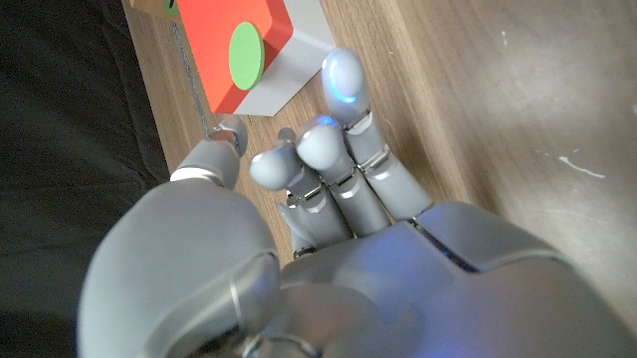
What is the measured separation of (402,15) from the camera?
0.171 m

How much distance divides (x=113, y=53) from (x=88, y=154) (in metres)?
0.272

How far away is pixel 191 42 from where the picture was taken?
234mm

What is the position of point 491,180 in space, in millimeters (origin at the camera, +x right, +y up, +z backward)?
(121, 3, -151)

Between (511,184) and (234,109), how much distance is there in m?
0.247

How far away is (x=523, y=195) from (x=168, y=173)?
689mm

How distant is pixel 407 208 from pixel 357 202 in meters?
0.021

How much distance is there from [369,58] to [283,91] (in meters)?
0.094

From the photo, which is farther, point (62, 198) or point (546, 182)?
point (62, 198)

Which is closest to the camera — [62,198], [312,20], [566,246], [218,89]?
[566,246]

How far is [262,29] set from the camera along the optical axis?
0.533ft

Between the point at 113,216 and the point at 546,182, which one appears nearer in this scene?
the point at 546,182

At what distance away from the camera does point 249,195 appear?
0.353 metres

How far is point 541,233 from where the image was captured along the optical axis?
0.455ft

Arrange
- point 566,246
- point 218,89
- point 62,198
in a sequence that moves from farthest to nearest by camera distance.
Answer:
point 62,198, point 218,89, point 566,246

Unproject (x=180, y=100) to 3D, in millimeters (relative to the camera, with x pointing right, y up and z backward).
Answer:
(-280, 162, -467)

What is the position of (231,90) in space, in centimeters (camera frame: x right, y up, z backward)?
(-7.8, 8.2, -21.0)

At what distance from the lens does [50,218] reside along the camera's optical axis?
429mm

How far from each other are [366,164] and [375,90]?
0.404ft

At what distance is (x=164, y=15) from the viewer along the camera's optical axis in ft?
1.106

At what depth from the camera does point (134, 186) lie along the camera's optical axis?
536 millimetres

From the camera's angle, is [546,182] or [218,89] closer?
[546,182]

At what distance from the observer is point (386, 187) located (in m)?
0.095
